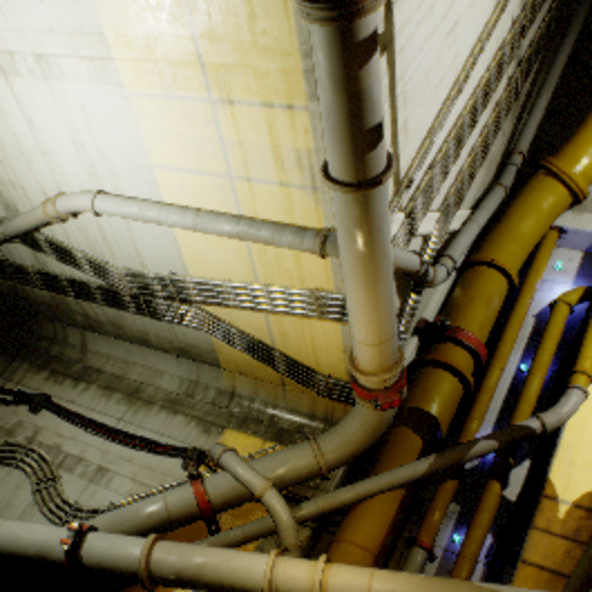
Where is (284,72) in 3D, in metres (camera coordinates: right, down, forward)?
(-0.14, -1.92, 6.62)

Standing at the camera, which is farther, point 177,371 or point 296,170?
point 177,371

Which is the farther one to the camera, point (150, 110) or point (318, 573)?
point (150, 110)

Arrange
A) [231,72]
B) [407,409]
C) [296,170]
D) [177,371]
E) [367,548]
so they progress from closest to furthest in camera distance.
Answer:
[231,72]
[296,170]
[367,548]
[407,409]
[177,371]

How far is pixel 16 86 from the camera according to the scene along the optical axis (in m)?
8.29

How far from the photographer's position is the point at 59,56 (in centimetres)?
769

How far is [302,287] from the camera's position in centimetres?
848

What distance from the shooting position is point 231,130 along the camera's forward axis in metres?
7.34

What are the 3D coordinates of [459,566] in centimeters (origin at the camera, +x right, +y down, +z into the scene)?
(191, 323, 831)

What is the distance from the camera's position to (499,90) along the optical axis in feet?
39.7

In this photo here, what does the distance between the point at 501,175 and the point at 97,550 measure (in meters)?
9.06

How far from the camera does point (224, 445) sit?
30.1ft

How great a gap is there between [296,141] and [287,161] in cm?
28

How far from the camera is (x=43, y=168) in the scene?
9139 millimetres

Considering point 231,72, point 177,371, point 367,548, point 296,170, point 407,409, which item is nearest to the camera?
point 231,72

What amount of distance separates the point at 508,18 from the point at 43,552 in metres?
10.0

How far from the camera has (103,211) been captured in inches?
343

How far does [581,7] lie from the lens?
47.3ft

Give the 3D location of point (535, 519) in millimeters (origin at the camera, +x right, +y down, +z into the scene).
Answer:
(2843, 2727, 8586)

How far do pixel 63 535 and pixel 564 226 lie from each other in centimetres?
918

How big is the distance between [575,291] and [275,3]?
23.2 feet

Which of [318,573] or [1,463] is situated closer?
[318,573]

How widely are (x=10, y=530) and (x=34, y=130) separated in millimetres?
4824
